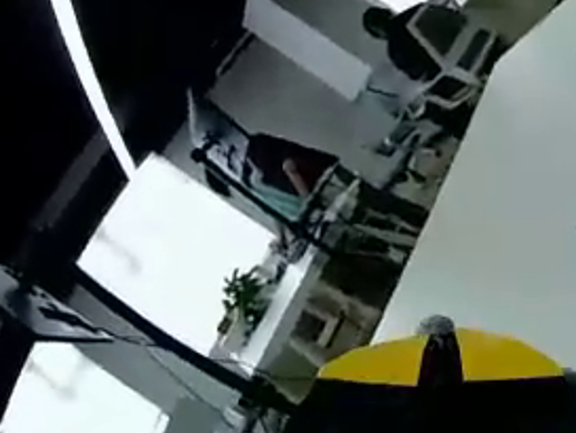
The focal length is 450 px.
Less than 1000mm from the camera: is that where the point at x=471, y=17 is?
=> No.
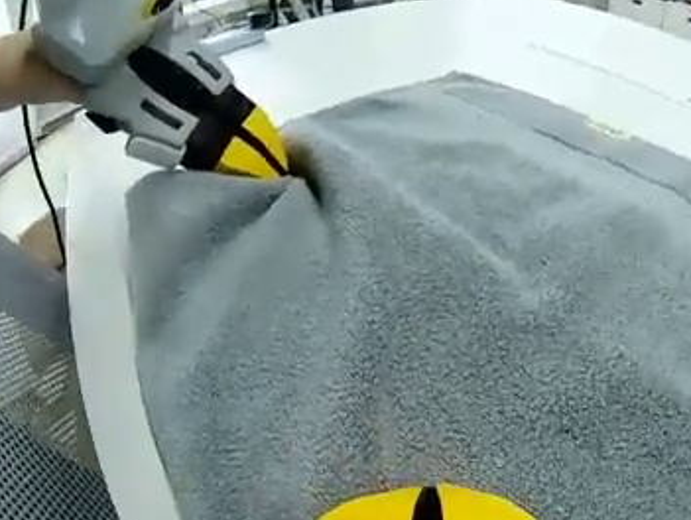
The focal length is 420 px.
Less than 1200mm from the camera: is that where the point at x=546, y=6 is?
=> Yes.
